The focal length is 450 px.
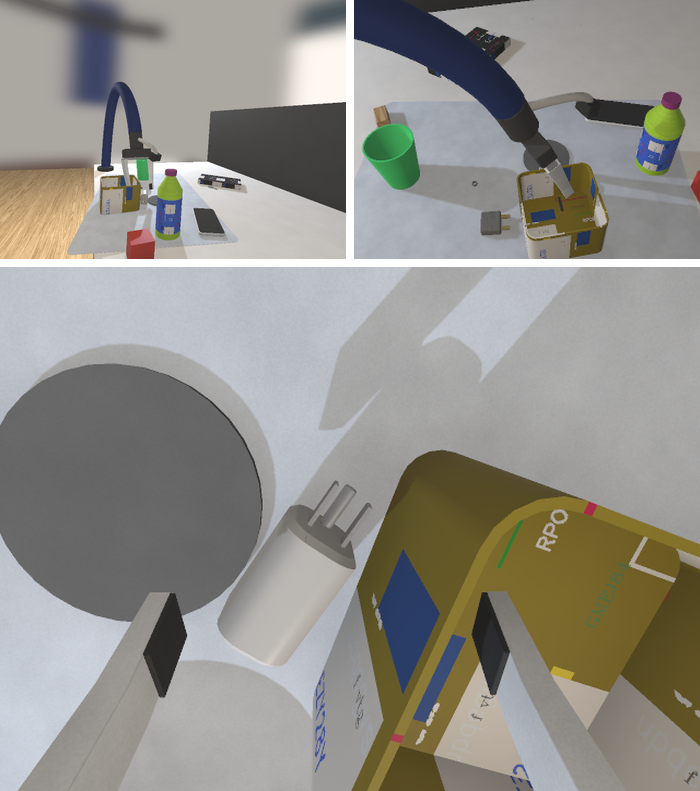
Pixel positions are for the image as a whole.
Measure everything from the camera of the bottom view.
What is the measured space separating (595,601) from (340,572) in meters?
0.114

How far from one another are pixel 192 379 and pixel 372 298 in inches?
2.62

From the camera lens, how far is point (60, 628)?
0.570 feet

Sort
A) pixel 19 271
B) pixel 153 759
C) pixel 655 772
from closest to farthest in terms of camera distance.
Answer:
pixel 19 271, pixel 655 772, pixel 153 759

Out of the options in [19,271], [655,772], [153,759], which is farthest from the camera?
[153,759]

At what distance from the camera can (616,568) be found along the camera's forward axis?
0.586 feet

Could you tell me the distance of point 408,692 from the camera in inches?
3.69

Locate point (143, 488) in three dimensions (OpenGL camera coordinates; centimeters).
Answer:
(-7.3, 1.4, -15.7)

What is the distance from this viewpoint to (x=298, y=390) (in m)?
0.156

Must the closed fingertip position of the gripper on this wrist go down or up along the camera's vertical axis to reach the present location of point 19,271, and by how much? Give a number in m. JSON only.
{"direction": "up", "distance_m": 0.106}

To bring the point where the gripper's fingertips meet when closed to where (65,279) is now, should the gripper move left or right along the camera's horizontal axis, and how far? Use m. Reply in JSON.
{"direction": "left", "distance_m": 0.084}

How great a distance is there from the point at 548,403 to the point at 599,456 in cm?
3.0

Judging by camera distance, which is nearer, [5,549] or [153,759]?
[5,549]

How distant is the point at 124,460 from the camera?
0.506 ft

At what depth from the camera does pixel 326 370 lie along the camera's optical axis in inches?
6.08

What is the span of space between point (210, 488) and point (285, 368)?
0.050m

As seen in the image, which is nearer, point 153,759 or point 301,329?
point 301,329

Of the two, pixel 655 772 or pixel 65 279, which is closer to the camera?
pixel 65 279

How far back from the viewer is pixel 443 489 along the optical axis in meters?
0.118

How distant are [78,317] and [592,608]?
21.5 cm

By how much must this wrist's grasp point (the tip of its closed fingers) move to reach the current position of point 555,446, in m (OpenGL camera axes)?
(0.082, 0.056, -0.034)

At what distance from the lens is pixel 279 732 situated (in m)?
0.193

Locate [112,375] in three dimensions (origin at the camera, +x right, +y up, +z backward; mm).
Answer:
(-78, 50, -147)

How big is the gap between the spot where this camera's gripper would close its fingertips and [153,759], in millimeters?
123

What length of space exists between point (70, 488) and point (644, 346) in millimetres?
208

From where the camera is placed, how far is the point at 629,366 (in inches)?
6.32

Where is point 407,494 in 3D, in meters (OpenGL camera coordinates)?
(0.019, 0.011, -0.148)
